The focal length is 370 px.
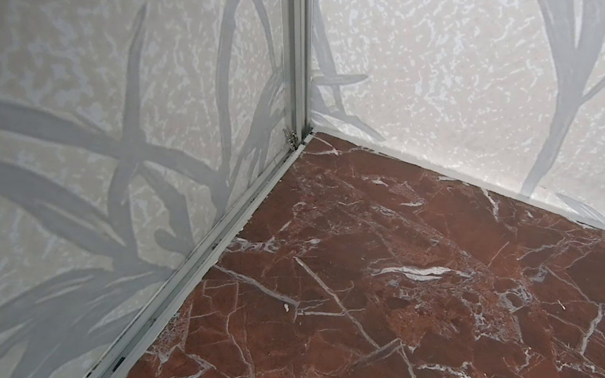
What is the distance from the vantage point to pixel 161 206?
1.449 ft

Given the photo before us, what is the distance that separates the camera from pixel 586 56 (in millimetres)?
404

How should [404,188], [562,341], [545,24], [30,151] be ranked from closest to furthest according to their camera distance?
[30,151] < [562,341] < [545,24] < [404,188]

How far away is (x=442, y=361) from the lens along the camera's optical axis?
0.345 metres

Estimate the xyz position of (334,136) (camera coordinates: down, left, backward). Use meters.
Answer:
(-0.078, -0.057, -0.607)

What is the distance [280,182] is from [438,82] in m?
0.262

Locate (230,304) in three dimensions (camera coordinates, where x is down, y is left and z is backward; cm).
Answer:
(11.5, 7.1, -40.1)

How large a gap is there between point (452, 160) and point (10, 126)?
51.2 cm

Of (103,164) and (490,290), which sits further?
(490,290)

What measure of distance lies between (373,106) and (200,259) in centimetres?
32.9

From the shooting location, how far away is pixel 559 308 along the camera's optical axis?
380 mm

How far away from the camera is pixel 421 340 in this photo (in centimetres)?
36.2

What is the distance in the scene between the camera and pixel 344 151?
0.579 metres

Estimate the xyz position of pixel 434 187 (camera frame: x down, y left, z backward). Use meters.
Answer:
(-0.002, -0.199, -0.522)

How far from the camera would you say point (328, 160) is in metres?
0.562

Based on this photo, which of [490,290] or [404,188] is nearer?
[490,290]

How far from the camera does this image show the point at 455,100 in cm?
51.6

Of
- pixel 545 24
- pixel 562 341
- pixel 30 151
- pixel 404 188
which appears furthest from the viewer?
pixel 404 188

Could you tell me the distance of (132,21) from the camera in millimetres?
351

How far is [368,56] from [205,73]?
23.3cm

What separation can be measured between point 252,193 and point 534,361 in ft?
1.397

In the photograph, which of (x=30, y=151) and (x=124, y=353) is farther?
(x=124, y=353)

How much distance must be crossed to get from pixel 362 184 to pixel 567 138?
29.7 cm
